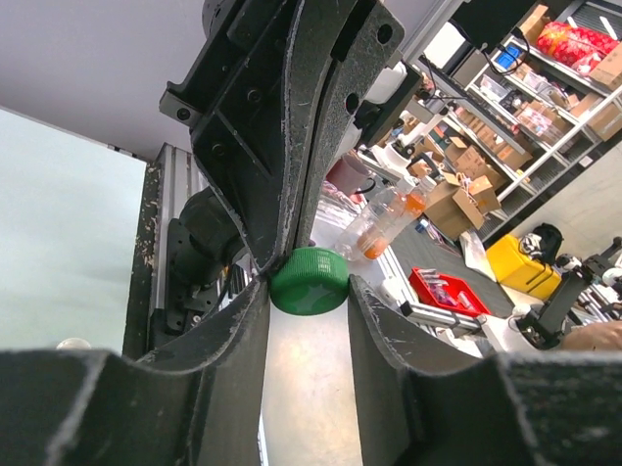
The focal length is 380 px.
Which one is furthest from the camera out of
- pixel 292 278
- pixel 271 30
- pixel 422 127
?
pixel 422 127

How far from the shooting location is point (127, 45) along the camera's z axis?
0.598m

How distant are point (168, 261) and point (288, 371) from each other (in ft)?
0.726

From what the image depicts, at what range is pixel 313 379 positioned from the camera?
53.6cm

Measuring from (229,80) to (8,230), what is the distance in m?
0.412

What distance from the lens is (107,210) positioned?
1.753 feet

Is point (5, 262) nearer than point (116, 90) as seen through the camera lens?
Yes

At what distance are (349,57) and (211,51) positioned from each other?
0.059 m

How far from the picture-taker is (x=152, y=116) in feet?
2.245

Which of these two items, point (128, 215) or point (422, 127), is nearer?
point (128, 215)

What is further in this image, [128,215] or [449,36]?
[449,36]

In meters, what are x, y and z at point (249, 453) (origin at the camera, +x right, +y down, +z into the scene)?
(-0.017, 0.061, 0.105)

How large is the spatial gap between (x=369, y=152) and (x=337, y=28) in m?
1.266

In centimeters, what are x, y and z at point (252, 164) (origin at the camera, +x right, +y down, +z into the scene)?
(-2.4, -2.8, 15.6)

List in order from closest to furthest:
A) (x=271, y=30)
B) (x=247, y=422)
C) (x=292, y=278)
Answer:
1. (x=247, y=422)
2. (x=292, y=278)
3. (x=271, y=30)

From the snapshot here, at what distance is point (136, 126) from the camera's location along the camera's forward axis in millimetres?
687

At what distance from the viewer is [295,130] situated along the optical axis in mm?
143

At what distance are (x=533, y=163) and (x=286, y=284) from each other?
432.7 centimetres

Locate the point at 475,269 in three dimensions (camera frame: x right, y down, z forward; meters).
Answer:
(1.499, 0.335, 3.459)

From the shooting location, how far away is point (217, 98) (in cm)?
16.6

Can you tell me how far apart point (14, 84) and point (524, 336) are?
44.06 inches

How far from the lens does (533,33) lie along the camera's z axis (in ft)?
11.410

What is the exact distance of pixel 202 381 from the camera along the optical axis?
0.196 ft
